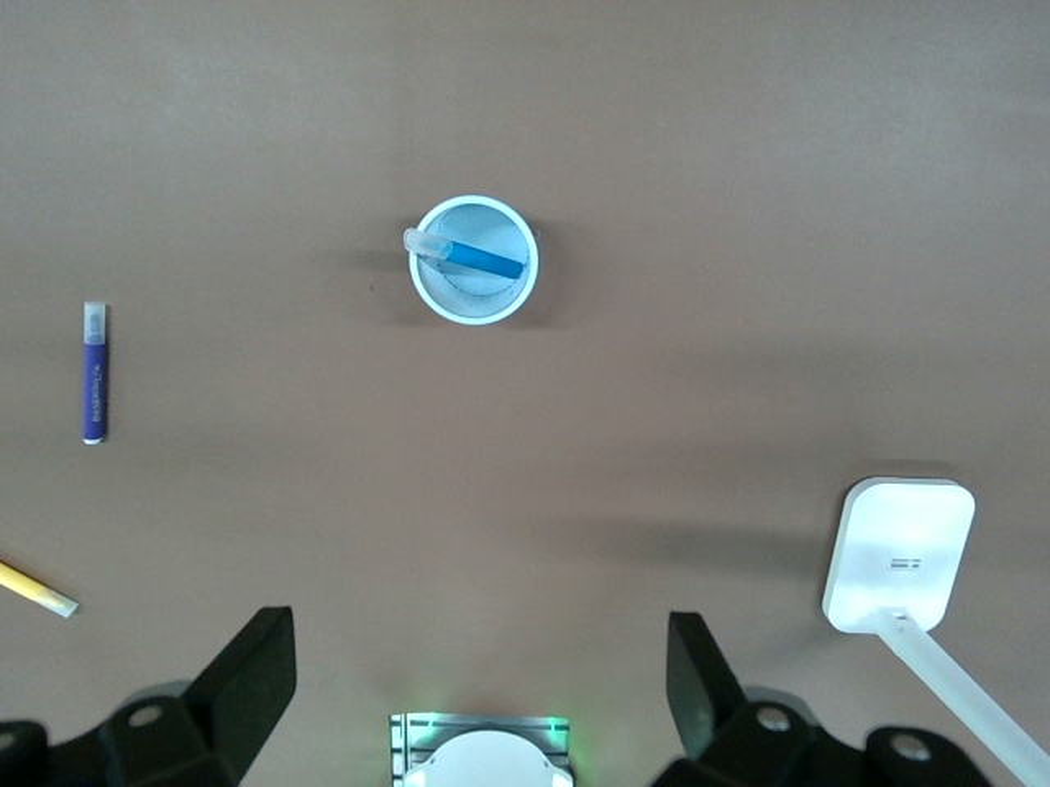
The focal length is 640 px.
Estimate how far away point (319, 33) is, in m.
0.485
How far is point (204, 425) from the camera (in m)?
0.584
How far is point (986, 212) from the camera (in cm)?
52.7
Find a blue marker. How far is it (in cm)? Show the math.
Location: (95, 373)
Edge pixels: (94, 443), (96, 302)
Span in pixels = √((96 - 94)² + (443 - 302)²) = 141 px
Real span ≈ 13.0 cm
Depth = focal length × real span / span in pixels = 640 × 13.0 / 141 = 59.0 cm
